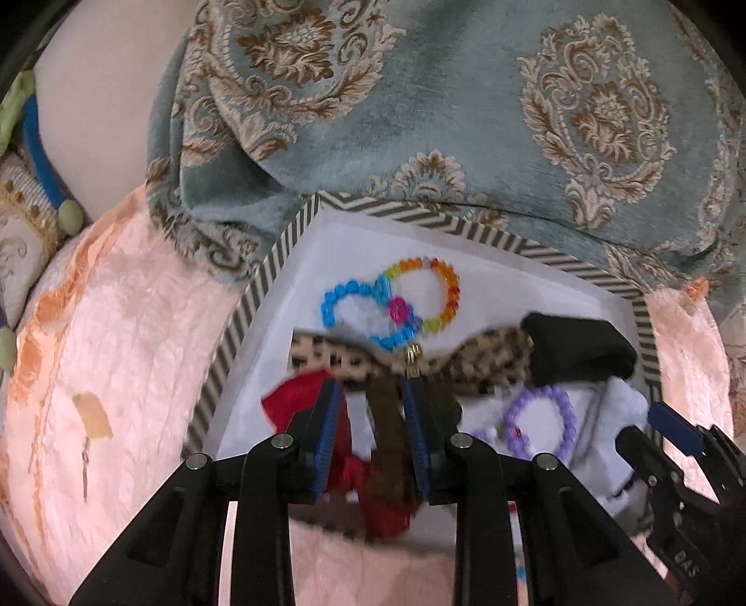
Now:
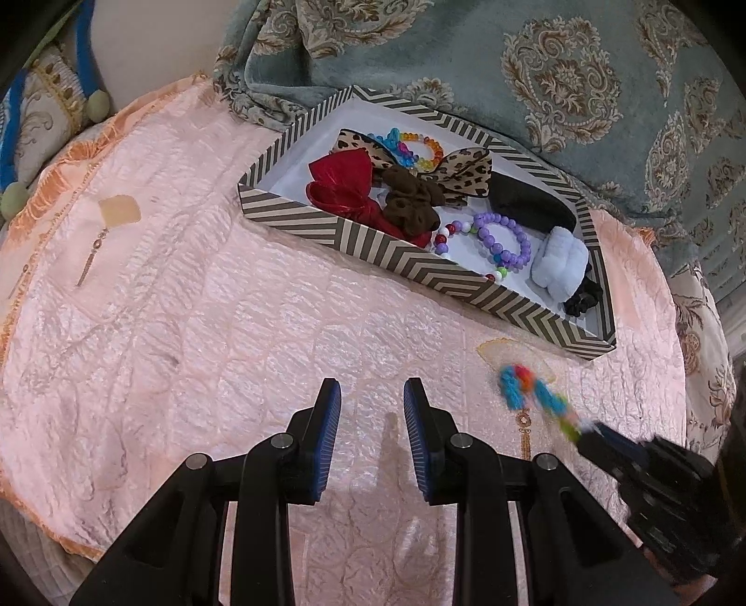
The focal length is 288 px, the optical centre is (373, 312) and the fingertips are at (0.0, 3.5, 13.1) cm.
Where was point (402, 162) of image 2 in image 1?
[398, 343]
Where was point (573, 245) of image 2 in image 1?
[632, 414]
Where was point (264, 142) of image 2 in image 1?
[213, 327]
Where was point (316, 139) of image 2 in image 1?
[279, 306]
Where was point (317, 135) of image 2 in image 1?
[280, 299]
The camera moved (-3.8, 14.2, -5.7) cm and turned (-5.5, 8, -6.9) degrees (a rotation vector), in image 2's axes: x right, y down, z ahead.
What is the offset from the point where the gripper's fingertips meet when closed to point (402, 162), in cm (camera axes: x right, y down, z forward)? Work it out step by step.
Match in image 1: (398, 343)
Lens distortion: too large to triangulate
Depth by eye ≈ 24.7 cm
Right of the camera ≈ 2.8 cm
Down from the camera ≈ -14.3 cm
Offset = (right, down, depth) − fingertips = (2.8, -14.3, 24.7) − (0.0, 3.5, 13.1) = (2.8, -17.8, 11.6) cm
Between the fingers? no
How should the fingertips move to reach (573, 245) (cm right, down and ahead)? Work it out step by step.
Match in image 1: (632, 414)
Lens distortion: too large to triangulate
Depth by eye ≈ 22.1 cm
Right of the camera ≈ 19.1 cm
Down from the camera ≈ -6.4 cm
Offset = (right, down, depth) − fingertips = (19.1, -6.4, 22.1) − (0.0, 3.5, 13.1) = (19.1, -9.9, 9.0) cm
Between the fingers? no
